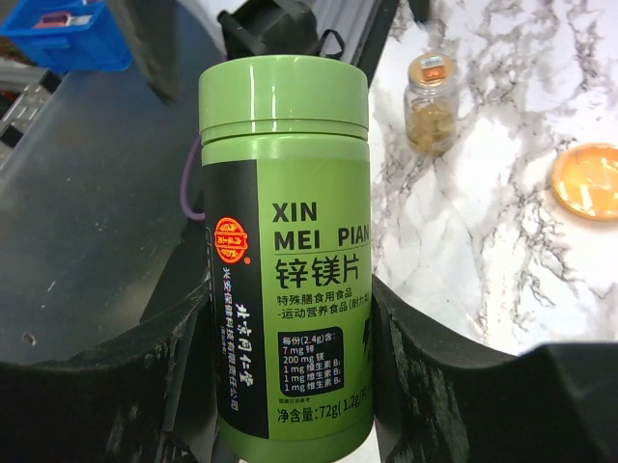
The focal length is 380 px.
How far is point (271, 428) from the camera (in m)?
0.098
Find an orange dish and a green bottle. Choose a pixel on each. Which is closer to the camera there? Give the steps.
Orange dish: pixel (584, 176), depth ≈ 33.4 cm
Green bottle: pixel (284, 122), depth ≈ 8.9 cm
Depths: 8.9 < 33.4
Closer: green bottle
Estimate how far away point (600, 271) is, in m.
0.310
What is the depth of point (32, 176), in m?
0.560
